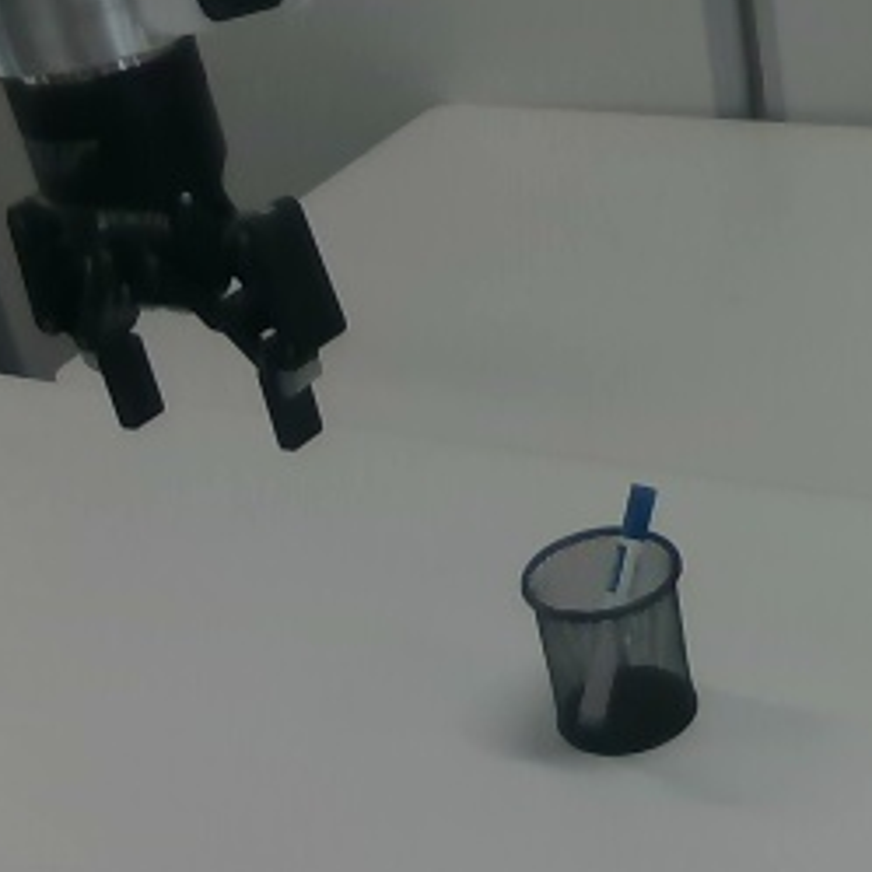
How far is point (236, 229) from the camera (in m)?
0.822
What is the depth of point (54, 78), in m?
0.803
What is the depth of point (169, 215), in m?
0.839
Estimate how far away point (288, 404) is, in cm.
87.0
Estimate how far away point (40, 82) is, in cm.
80.6
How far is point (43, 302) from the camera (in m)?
0.906
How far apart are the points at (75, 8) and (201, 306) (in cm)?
12.6
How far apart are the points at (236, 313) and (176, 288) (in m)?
0.026
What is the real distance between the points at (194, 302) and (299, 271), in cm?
4.8
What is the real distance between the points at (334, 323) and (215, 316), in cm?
4.7
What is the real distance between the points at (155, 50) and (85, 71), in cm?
2.9
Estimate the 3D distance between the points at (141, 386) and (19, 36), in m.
0.185
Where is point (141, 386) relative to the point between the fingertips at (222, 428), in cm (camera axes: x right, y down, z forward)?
-3.9, -2.0, 1.6
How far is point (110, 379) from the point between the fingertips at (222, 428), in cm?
5.3
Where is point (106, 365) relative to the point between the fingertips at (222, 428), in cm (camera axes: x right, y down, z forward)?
-4.9, -2.7, -0.1
